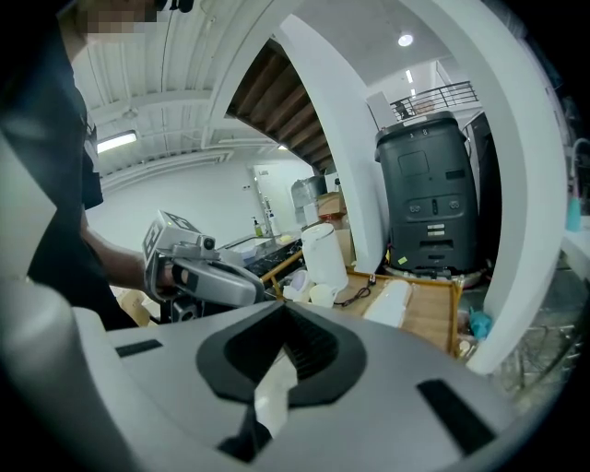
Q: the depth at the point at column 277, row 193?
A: 3.74 m.
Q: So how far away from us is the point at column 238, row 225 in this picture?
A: 3.13 m.
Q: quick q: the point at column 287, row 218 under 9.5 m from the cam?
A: Yep.
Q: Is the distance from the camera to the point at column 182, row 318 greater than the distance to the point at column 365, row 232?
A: Nope.
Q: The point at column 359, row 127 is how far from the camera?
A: 0.91 m.
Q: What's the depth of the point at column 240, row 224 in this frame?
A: 3.16 m.
